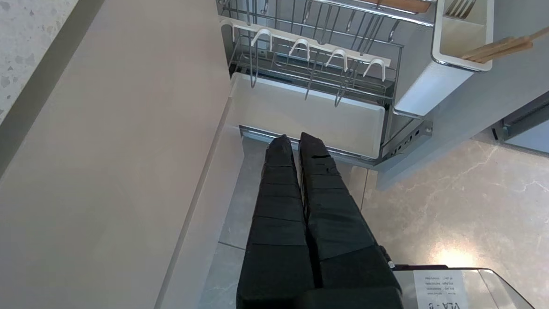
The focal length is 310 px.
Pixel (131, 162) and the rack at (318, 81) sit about 60.3 cm from each other.
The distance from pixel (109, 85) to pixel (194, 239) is 34.9 cm.
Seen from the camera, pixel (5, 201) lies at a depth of 13.2 cm.
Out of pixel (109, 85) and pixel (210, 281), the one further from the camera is pixel (210, 281).
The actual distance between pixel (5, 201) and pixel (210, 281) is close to 77.5 cm.
